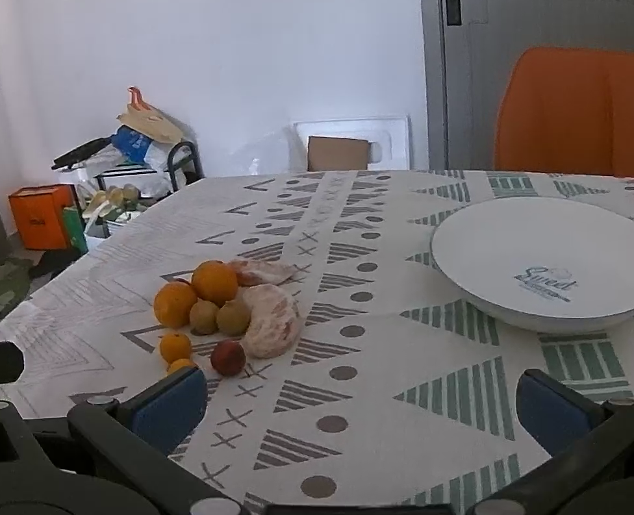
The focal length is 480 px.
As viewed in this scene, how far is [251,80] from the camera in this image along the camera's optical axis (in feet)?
6.282

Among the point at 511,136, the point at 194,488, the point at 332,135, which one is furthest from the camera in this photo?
the point at 332,135

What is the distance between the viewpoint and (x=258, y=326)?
0.372 m

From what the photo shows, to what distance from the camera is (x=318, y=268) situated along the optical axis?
46.4 cm

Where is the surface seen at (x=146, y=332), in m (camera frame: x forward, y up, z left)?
(0.404, -0.065, 0.150)

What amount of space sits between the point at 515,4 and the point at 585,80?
0.952 m

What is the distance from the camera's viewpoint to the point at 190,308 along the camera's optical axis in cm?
39.7

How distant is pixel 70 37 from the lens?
202.3cm

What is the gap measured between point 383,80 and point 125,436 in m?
1.861

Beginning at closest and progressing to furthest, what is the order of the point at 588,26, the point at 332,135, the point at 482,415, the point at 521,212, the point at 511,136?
the point at 482,415
the point at 521,212
the point at 511,136
the point at 588,26
the point at 332,135

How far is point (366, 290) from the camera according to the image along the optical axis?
41.9cm

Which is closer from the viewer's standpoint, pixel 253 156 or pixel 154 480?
pixel 154 480

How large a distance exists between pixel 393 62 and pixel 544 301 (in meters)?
1.581

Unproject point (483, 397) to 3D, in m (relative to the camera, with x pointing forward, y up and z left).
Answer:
(0.287, -0.090, -0.105)

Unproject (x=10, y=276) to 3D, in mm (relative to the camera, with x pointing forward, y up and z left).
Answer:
(2259, -105, 1676)

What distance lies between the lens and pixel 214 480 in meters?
0.258

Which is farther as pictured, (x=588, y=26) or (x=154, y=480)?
(x=588, y=26)

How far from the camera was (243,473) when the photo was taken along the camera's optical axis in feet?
0.857

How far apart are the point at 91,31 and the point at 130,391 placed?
2247mm

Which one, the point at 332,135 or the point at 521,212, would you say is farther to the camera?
the point at 332,135

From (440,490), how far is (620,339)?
19.0 centimetres

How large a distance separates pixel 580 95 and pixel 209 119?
1.624 meters

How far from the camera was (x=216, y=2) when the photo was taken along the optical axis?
1.792 meters
